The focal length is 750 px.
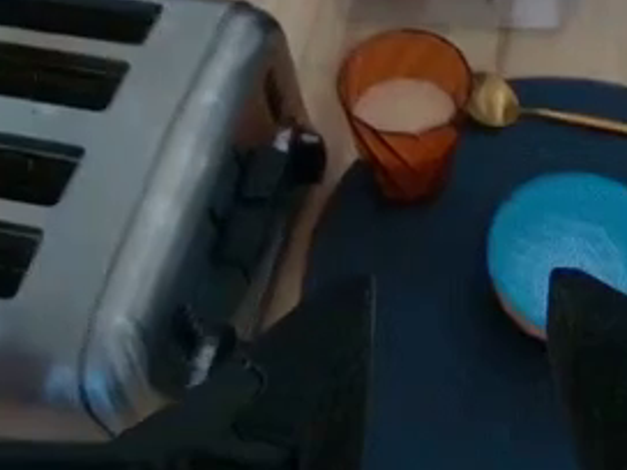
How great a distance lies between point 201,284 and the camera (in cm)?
40.7

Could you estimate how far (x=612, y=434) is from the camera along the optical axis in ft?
0.271

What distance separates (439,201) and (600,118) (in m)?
0.155

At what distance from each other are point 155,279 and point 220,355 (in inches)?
3.63

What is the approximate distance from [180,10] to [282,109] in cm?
8.7

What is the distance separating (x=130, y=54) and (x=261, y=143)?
0.089 metres

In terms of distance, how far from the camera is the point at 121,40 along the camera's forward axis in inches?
17.56

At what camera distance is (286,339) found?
82 millimetres

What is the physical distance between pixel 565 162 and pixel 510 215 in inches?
4.36

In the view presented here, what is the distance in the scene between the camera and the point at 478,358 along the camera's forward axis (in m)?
0.505

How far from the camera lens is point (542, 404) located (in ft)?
1.592

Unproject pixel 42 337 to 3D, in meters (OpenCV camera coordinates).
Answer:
(-0.120, 0.045, 0.357)

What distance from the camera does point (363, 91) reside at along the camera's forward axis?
52.2cm

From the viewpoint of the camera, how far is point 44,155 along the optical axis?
40.4cm

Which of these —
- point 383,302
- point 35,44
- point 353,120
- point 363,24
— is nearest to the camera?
point 35,44

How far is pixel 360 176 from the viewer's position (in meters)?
0.583

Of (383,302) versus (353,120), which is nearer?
(353,120)

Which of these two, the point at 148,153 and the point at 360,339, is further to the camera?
the point at 148,153

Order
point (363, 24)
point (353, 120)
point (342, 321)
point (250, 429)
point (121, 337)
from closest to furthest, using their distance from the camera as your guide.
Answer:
point (250, 429) → point (342, 321) → point (121, 337) → point (353, 120) → point (363, 24)

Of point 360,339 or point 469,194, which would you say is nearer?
point 360,339

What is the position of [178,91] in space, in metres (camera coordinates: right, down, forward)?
(-0.071, -0.078, 0.407)

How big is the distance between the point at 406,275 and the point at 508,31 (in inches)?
10.09

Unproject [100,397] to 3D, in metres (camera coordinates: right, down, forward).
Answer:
(-0.096, 0.074, 0.363)
